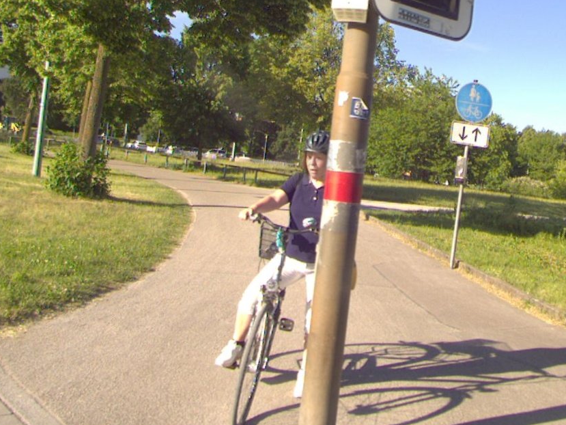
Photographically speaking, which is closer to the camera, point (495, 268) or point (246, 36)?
point (495, 268)

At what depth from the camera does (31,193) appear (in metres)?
14.9

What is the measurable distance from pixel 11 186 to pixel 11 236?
761 cm

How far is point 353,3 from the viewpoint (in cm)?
323

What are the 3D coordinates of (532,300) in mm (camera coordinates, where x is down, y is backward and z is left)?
(1026, -7781, -2984)

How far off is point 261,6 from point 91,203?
5.12 m

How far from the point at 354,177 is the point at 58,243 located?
21.3 feet

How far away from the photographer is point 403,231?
13916mm

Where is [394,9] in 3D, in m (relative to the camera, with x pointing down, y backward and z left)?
(-0.92, -3.09, -0.53)

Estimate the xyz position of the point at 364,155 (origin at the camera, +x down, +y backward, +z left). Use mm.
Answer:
(-276, -3374, -420)

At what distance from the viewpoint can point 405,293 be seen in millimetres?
8193

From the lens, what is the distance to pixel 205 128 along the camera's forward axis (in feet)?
118

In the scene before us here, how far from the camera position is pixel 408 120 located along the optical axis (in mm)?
57019

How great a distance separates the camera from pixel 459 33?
3.31 m

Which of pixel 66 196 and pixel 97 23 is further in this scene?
pixel 66 196

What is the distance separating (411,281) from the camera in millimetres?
9056

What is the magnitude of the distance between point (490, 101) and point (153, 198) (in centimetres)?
963

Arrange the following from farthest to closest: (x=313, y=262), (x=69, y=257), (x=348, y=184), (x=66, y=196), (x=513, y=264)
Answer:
(x=66, y=196) → (x=513, y=264) → (x=69, y=257) → (x=313, y=262) → (x=348, y=184)

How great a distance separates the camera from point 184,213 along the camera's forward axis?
14.6 meters

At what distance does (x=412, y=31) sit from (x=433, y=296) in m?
5.47

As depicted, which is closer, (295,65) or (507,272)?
(507,272)

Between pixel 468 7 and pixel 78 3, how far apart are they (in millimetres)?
9915

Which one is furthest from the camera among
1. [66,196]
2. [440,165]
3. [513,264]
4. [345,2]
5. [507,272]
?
[440,165]
